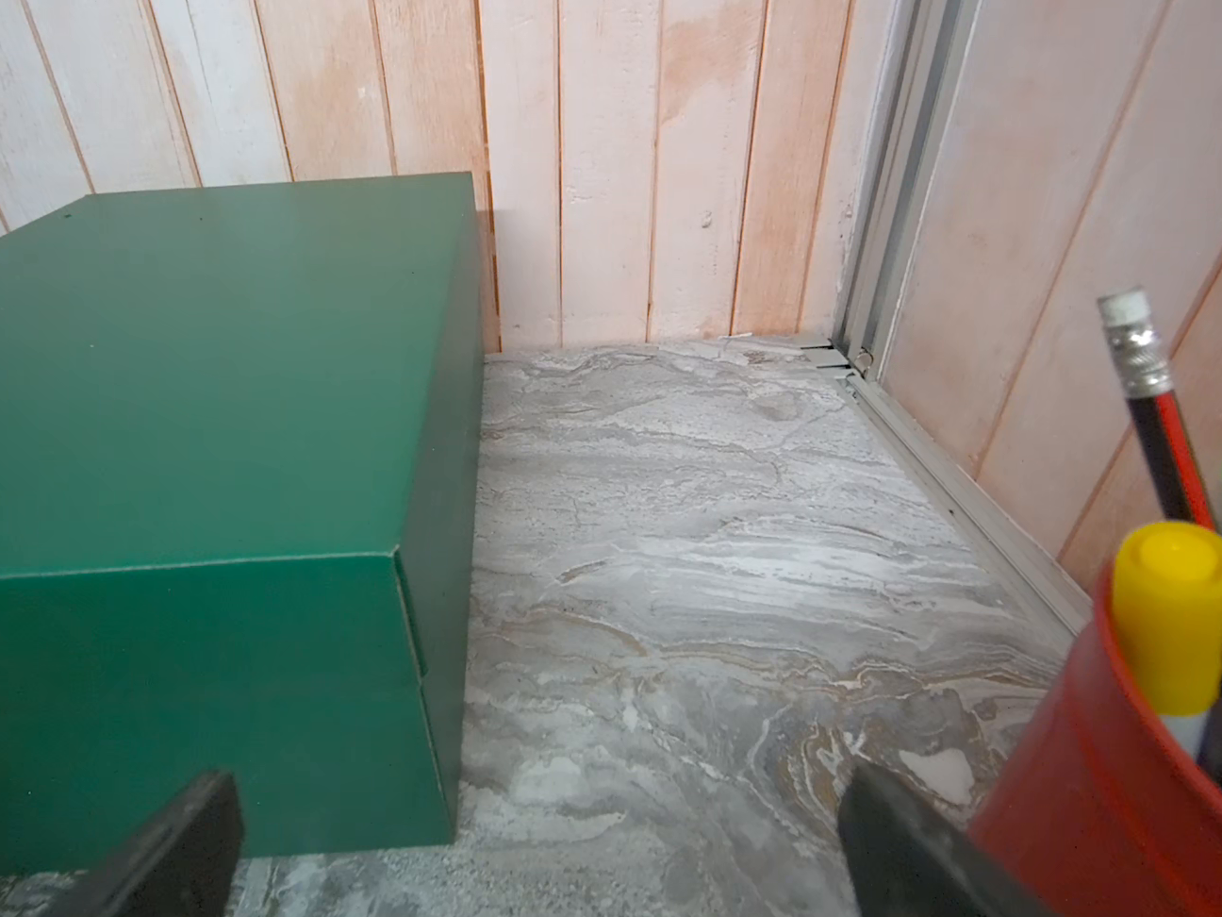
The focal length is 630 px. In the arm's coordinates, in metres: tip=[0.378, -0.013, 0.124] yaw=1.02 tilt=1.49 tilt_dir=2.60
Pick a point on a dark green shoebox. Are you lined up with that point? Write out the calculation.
Dark green shoebox: at (75, 513)
Spot straight below the gripper: below the picture
Offset right in the picture ≈ -0.116 m
Offset up in the picture ≈ 0.066 m
Picture right, in the arm's axes = (cos(yaw), sin(yaw)) = (cos(1.02), sin(1.02)) = (0.523, 0.852)
Picture up, in the arm's axes = (-sin(yaw), cos(yaw)) = (-0.852, 0.523)
Move = offset right × picture right + offset up × picture up = -0.116 × (0.523, 0.852) + 0.066 × (-0.852, 0.523) = (-0.117, -0.064) m
Goal = tip + move = (0.378, -0.013) + (-0.117, -0.064) = (0.261, -0.077) m
Length of the move = √((-0.117)² + (-0.064)²) = 0.133 m
Lined up (within 0.02 m)? 0.133 ≥ 0.02, so no
